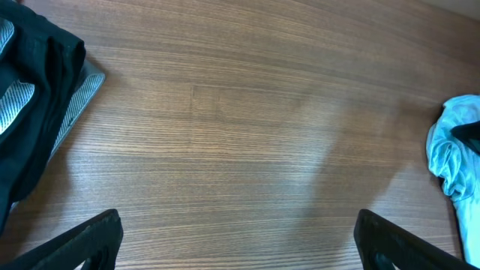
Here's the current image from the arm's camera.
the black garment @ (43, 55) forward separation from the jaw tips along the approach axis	0.147 m
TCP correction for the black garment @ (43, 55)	0.170 m left / 0.042 m up
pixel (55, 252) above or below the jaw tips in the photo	below
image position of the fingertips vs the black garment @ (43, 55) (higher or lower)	lower
